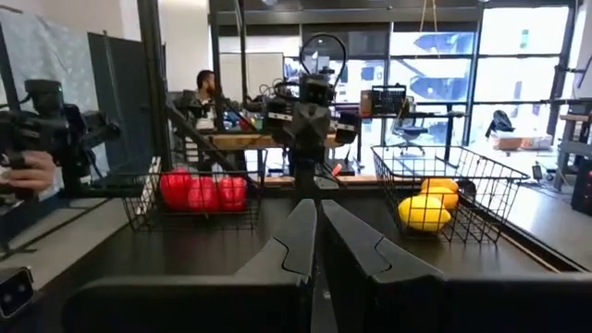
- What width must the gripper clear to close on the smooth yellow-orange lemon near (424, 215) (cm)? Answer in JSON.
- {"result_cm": 8.7}
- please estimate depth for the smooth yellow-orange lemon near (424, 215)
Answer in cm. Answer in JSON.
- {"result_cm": 54.1}
